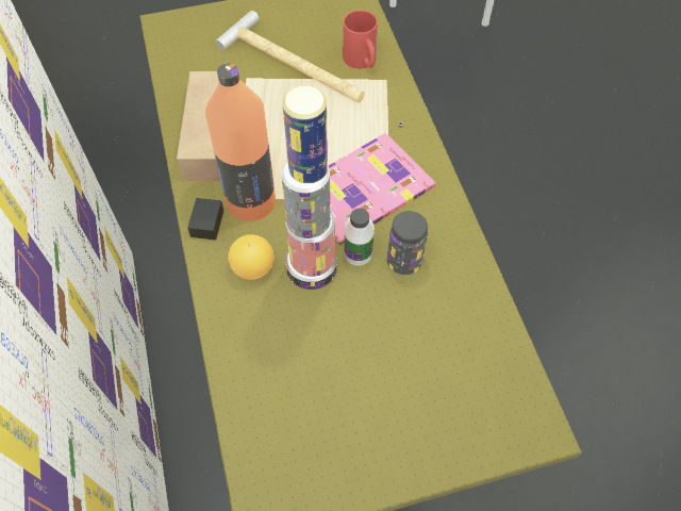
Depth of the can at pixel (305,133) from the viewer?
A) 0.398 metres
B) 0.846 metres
B) 0.846 metres

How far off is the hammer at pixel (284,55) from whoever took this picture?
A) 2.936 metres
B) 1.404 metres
B) 1.404 metres

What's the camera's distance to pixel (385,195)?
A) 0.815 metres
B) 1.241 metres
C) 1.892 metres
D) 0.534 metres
B) 1.241 metres

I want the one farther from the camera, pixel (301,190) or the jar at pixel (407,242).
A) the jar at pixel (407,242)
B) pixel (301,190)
A) the jar at pixel (407,242)

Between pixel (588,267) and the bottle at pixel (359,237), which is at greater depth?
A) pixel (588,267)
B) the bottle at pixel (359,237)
A) pixel (588,267)

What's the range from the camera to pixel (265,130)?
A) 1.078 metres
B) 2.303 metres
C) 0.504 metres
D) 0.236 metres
A) 1.078 metres

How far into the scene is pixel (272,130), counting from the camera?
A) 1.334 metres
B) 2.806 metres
A) 1.334 metres

